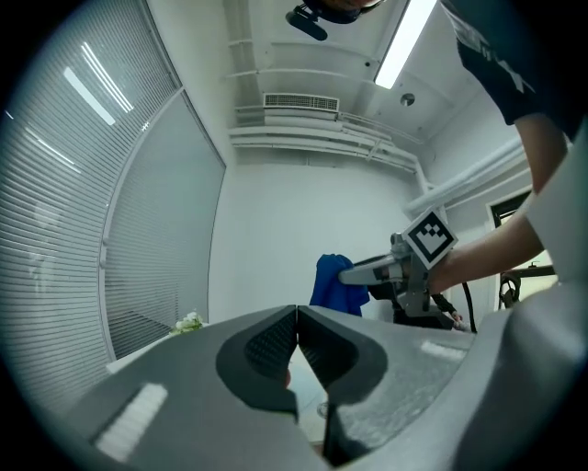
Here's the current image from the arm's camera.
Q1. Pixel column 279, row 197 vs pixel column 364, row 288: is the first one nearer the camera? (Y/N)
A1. N.

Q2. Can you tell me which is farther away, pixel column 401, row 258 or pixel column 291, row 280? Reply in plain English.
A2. Pixel column 291, row 280 is more distant.

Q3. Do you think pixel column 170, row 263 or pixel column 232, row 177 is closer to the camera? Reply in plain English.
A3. Going with pixel column 170, row 263.

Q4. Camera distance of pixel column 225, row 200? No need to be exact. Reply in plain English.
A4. Approximately 1.8 metres.

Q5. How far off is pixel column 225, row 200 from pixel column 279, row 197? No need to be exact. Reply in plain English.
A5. My estimate is 0.8 metres.

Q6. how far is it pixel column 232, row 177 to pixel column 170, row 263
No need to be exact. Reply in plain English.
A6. They're about 1.5 metres apart.

